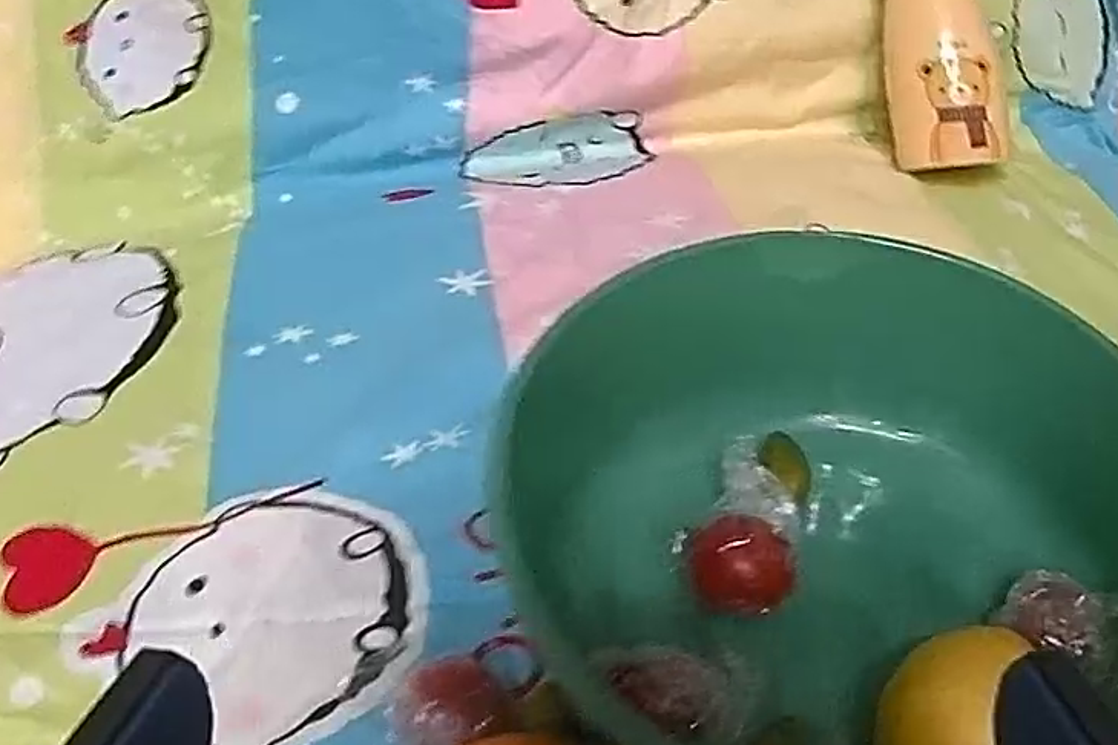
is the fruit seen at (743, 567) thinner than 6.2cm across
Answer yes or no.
Yes.

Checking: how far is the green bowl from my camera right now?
32.0cm.

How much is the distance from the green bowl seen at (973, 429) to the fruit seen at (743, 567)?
10.7cm.

